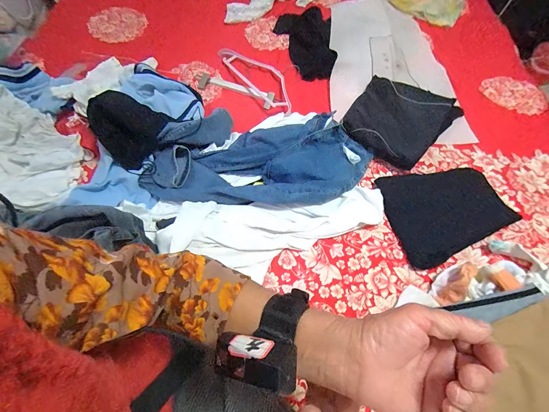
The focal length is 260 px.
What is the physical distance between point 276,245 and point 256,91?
56.9cm

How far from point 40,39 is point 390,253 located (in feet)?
4.553

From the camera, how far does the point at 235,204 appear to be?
643mm

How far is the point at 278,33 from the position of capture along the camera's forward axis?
41.90 inches

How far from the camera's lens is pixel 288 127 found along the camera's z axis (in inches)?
28.45

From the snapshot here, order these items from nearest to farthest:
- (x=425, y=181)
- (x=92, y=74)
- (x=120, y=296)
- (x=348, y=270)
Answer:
(x=120, y=296) < (x=348, y=270) < (x=425, y=181) < (x=92, y=74)

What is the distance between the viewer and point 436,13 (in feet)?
3.713

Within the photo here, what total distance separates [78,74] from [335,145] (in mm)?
810

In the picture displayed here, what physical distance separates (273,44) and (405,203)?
2.584 ft

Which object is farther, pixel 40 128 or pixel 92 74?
pixel 92 74

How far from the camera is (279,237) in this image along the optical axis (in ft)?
2.039

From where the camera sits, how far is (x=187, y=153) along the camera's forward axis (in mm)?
671

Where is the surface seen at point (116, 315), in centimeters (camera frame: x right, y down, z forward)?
(-13.7, 9.5, 23.0)

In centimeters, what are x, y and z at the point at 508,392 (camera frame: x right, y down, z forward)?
(37.6, 29.9, 42.5)

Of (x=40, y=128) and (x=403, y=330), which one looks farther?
(x=40, y=128)

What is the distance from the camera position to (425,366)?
0.220m

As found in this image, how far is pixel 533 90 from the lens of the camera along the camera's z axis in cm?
96.6

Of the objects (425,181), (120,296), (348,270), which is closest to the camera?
(120,296)

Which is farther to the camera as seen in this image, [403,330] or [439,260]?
[439,260]

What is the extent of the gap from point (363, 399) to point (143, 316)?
20.3cm

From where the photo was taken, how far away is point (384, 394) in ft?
0.663

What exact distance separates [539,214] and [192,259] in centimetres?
90.1

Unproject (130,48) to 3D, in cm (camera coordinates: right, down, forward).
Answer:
(-54.0, -59.1, 99.4)
